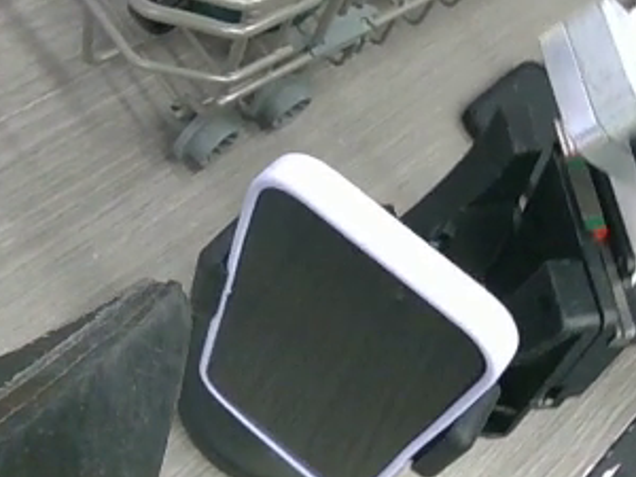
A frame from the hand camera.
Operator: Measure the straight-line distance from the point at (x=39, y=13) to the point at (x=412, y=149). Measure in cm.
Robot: 21.0
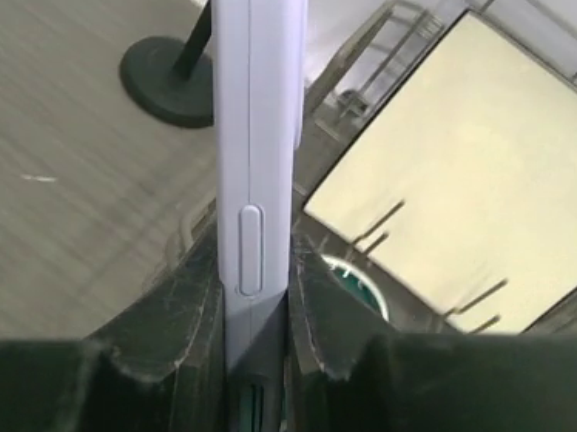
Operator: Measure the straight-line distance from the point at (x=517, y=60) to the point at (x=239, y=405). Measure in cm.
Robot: 38.7
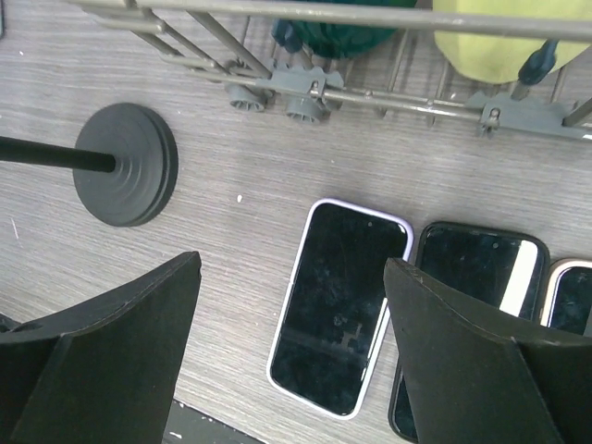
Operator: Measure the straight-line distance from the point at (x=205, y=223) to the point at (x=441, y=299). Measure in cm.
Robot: 24.1
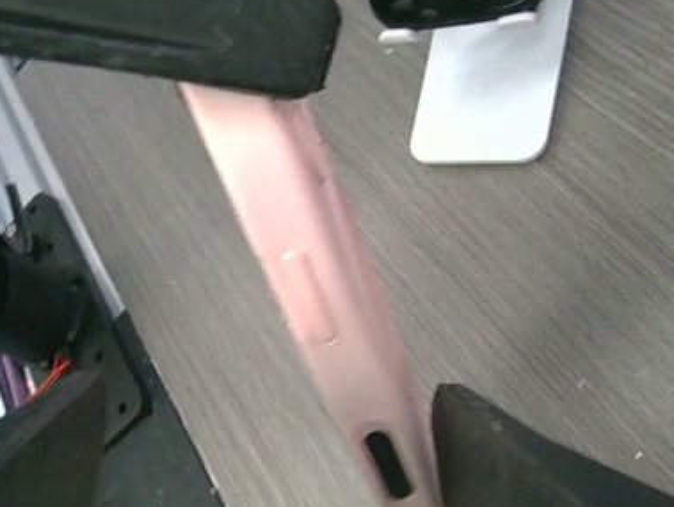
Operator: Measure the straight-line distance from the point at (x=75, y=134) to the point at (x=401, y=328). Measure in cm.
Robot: 30.2
